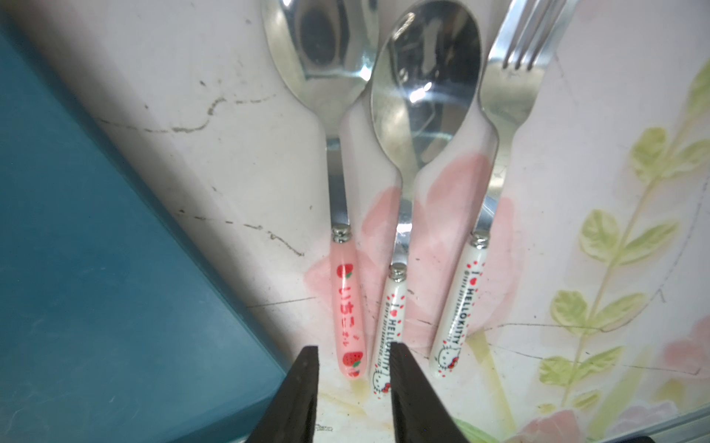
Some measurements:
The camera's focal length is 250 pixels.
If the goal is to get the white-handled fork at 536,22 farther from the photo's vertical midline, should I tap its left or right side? Left
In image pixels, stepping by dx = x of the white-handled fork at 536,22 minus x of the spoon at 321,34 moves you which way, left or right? Right
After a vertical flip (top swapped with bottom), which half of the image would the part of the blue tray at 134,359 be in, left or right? Left
